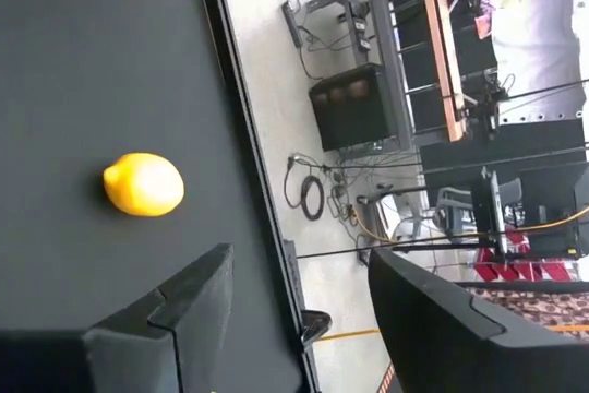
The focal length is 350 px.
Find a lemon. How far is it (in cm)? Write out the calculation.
Pixel: (143, 182)
Edges: (104, 185), (183, 185)
Size in the image = 183 − 104 = 79 px
Actual size ≈ 6.4 cm
Distance = focal length × actual size / size in the image = 350 × 6.4 / 79 = 28.4 cm
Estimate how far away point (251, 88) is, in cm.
191.0
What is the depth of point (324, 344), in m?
2.204
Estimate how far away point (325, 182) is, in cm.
247.5
